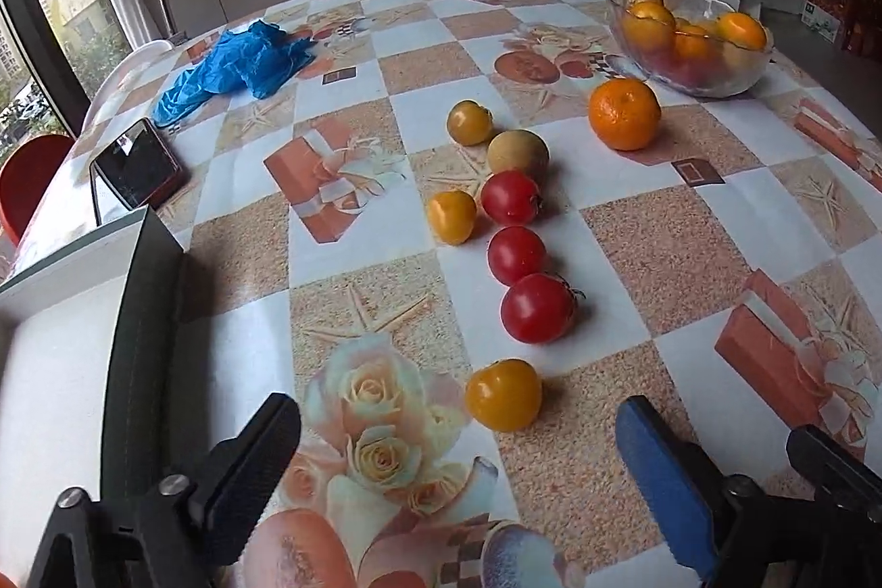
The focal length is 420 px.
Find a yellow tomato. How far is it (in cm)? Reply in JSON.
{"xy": [503, 394], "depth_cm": 11.5}
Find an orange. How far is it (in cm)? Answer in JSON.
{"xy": [623, 107], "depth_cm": 17.4}
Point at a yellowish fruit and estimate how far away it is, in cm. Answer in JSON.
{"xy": [470, 123], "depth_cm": 19.4}
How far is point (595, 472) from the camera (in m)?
0.115
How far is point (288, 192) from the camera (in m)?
0.201
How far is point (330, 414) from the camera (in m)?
0.134
